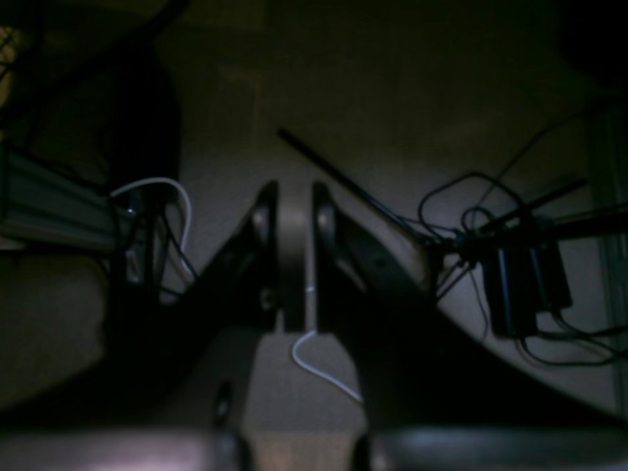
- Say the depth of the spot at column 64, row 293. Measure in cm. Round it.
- 68 centimeters
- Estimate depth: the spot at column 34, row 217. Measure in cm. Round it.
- 32 centimeters
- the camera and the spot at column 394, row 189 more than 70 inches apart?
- nope
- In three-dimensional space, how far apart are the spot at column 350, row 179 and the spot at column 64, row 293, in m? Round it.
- 0.62 meters
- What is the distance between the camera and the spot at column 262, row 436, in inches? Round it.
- 28 inches
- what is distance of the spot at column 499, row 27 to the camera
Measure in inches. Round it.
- 37 inches
